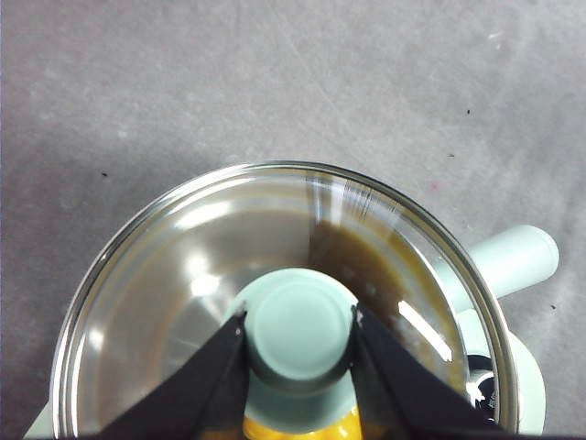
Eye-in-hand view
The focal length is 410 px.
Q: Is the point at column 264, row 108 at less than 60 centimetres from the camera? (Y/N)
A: Y
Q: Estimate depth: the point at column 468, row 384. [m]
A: The camera is 0.157 metres from the point at column 468, row 384.
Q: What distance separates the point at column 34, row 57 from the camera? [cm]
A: 35.6 centimetres or so.
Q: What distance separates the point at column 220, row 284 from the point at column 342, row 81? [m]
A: My estimate is 0.279 metres.
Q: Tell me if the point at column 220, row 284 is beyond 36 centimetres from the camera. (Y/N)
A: N
